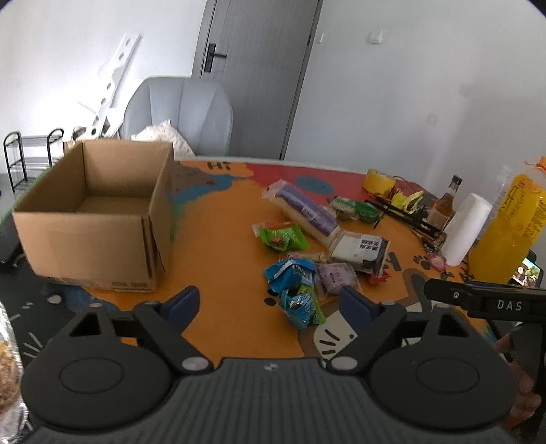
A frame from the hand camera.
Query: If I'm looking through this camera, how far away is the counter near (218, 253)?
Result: 32.1 cm
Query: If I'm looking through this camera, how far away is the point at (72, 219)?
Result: 16.6 cm
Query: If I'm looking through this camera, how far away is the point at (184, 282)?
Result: 26.9 cm
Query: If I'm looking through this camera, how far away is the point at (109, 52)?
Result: 121.8 cm
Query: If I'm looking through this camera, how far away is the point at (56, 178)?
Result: 23.0 cm
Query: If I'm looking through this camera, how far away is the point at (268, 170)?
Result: 58.8 cm
